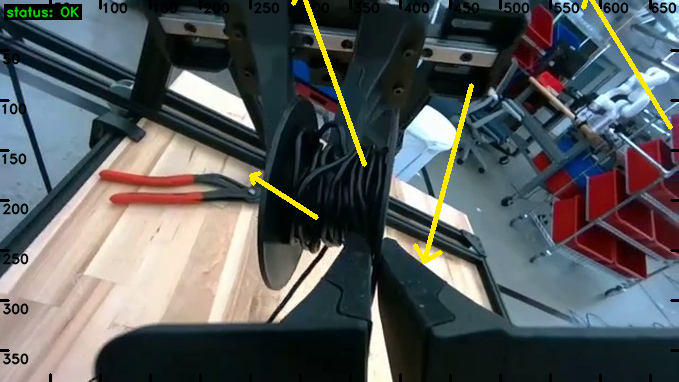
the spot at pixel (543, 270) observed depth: 2.900 m
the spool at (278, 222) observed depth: 0.118 m
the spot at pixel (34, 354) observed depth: 0.282 m
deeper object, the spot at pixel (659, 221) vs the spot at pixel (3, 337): The spot at pixel (659, 221)
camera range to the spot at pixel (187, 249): 0.419 m
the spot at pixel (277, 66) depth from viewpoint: 0.146 m
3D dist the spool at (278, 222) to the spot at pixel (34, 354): 0.310 m
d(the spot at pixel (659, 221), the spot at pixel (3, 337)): 3.822 m
